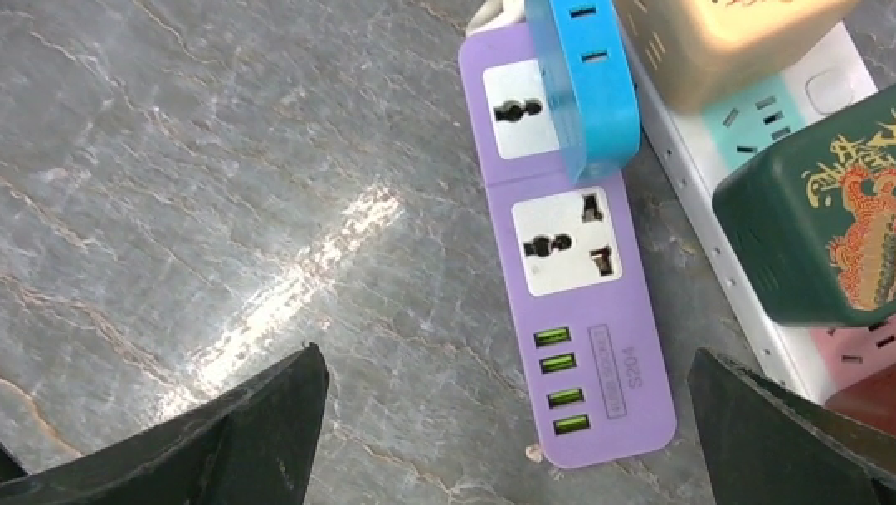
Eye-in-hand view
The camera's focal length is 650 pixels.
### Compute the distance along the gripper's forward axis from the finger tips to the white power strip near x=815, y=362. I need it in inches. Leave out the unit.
1.7

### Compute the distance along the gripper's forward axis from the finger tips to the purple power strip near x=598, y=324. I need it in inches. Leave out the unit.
2.1

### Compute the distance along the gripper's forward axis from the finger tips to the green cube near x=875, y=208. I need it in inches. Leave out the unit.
1.2

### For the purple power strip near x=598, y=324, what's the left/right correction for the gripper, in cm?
right by 3.1

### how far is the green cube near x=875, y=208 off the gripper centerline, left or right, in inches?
right by 3.4

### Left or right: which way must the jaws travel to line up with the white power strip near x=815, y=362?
right

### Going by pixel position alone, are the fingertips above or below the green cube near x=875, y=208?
below

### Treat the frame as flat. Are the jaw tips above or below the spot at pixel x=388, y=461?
above

